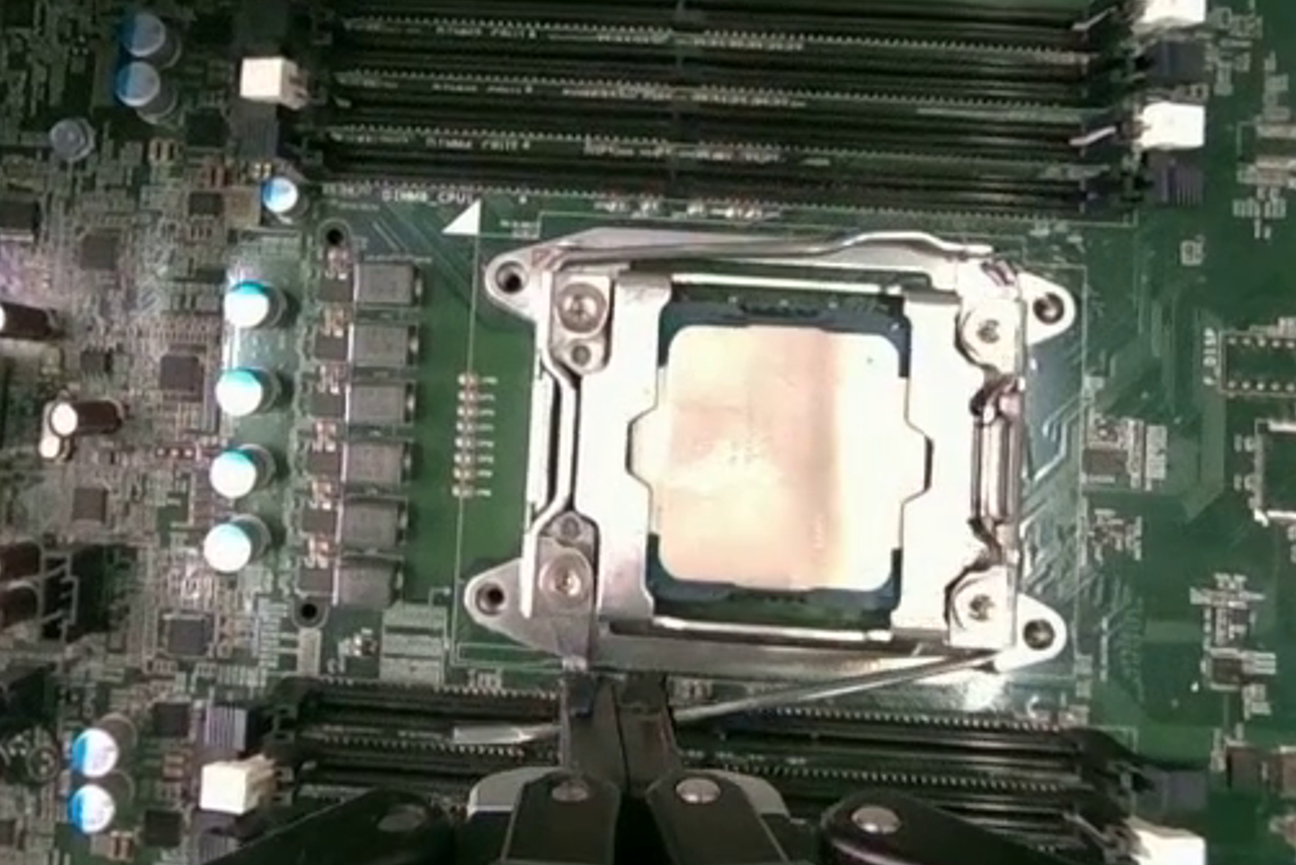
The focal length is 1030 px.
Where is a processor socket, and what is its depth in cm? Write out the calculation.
Location: (778, 419)
Edges: (534, 442), (1021, 462)
Apparent size = √((1021 - 534)² + (462 - 442)²) = 487 px
Real size ≈ 8.2 cm
Distance = focal length · real size / apparent size = 1030 · 8.2 / 487 = 17.3 cm
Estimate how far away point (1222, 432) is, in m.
0.176
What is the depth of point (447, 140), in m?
0.183
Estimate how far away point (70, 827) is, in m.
0.178
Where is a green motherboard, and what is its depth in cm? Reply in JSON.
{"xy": [1204, 411], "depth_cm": 17.7}
